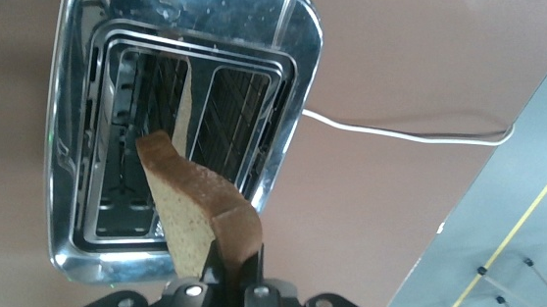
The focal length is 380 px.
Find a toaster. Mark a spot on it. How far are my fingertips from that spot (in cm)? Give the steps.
Where the fingertips would meet: pixel (239, 264), depth ~ 16.4 cm
Toaster: pixel (186, 38), depth ~ 20.5 cm
Ahead = object depth - fingertip depth = 20.5 - 16.4 = 4.1 cm
Right of the fingertips ~ -3.1 cm
Down from the fingertips ~ -10.7 cm
Straight-line distance = sqrt(ahead**2 + right**2 + down**2) = sqrt(4.1**2 + (-3.1)**2 + (-10.7)**2) = 11.9 cm
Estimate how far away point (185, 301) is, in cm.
11.3
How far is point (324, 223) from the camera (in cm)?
62.6
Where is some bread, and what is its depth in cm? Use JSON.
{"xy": [201, 208], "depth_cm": 15.4}
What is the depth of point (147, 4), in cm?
19.0
